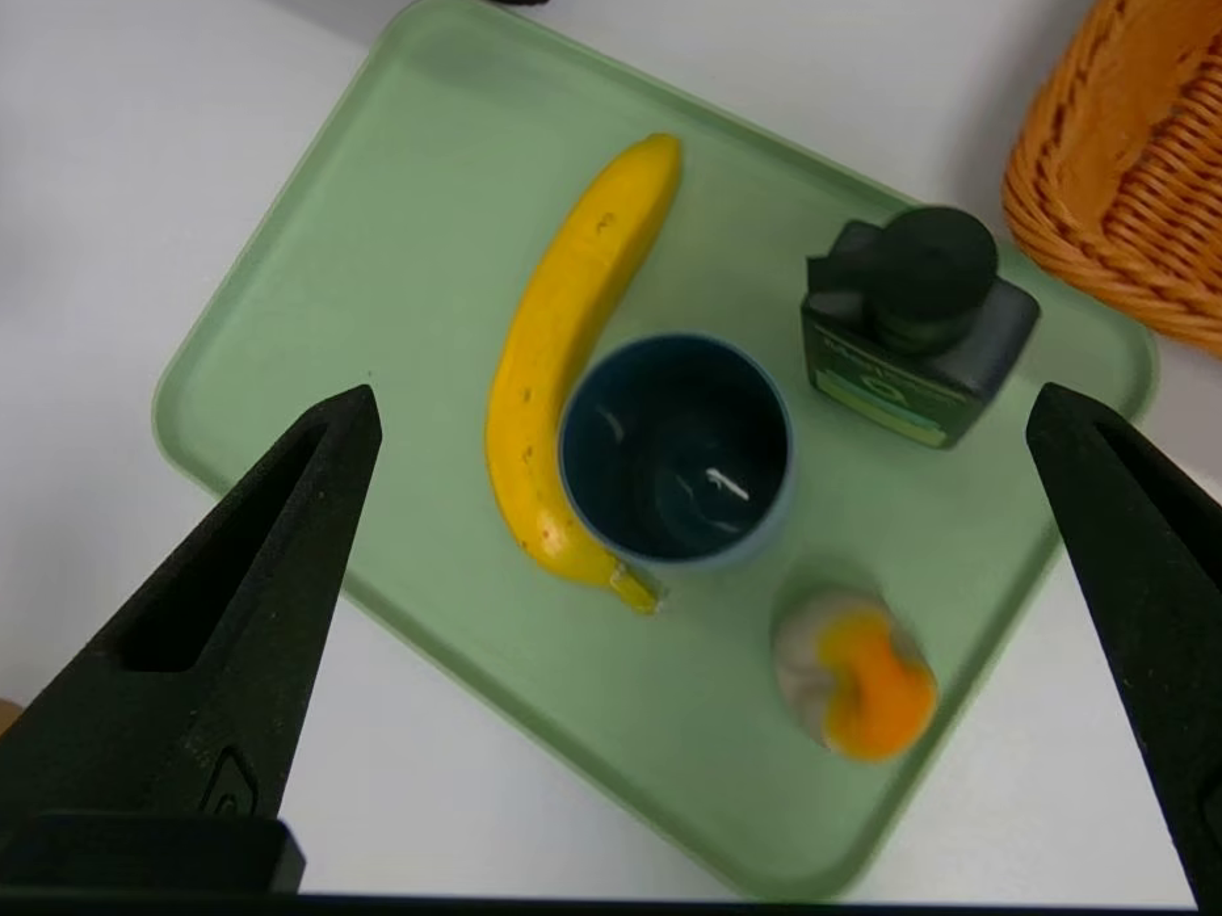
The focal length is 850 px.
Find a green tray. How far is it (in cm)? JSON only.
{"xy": [483, 117], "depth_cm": 41.0}
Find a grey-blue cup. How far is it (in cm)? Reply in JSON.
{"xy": [676, 441], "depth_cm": 33.8}
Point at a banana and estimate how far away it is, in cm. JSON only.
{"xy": [605, 238], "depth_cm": 34.4}
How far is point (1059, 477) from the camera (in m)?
0.11
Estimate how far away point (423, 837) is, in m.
0.35
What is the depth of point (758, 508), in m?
0.34
